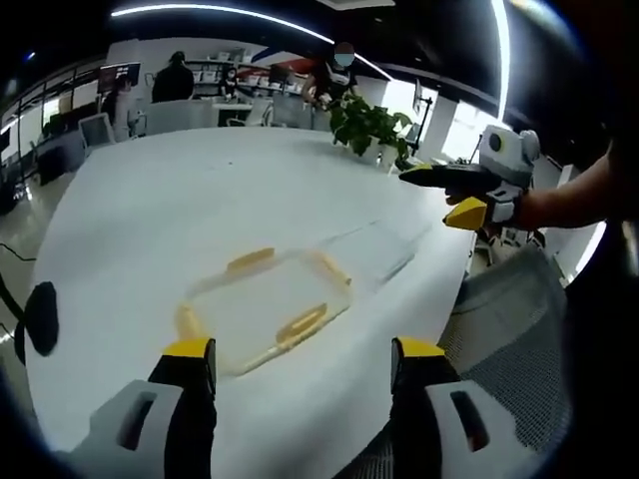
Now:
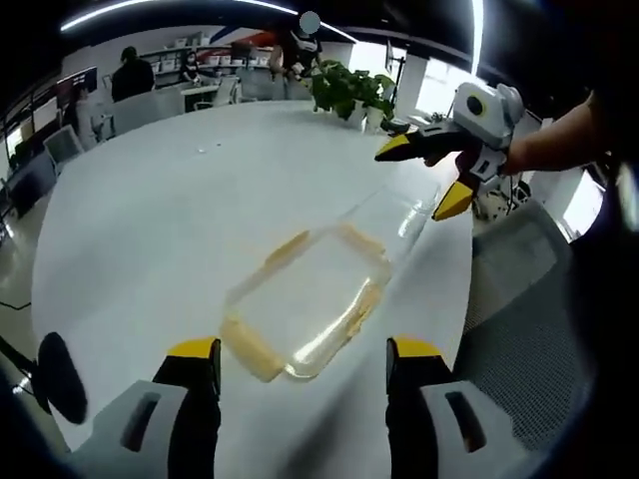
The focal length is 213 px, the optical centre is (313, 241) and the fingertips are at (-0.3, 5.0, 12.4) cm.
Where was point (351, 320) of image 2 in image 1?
[288, 335]
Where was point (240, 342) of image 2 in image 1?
[186, 326]
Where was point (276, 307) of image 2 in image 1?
[225, 307]
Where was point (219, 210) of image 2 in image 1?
[213, 219]
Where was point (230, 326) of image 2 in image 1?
[182, 312]
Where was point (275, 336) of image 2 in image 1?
[218, 330]
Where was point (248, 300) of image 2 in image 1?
[205, 297]
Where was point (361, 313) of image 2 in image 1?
[299, 331]
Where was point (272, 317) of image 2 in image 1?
[219, 314]
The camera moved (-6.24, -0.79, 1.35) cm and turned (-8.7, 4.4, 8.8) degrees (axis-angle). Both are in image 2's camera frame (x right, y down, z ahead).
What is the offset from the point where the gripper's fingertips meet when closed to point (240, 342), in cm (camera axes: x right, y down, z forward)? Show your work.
Match in image 1: (186, 326)
Lens distortion: too large to triangulate
Depth by eye ≈ 15.6 cm
Right of the camera ≈ -6.2 cm
Down from the camera ≈ 8.5 cm
Offset = (right, down, depth) - fingertips = (-6.2, 8.5, 15.6) - (-0.3, 5.0, 12.4) = (-5.9, 3.5, 3.2) cm
Between the fingers? no
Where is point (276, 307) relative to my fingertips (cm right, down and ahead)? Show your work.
Match in image 1: (225, 307)
Lens distortion: too large to triangulate
Depth by eye ≈ 18.8 cm
Right of the camera ≈ -3.5 cm
Down from the camera ≈ 6.1 cm
Offset = (right, down, depth) - fingertips = (-3.5, 6.1, 18.8) - (-0.3, 5.0, 12.4) = (-3.2, 1.1, 6.4) cm
Between the fingers? no
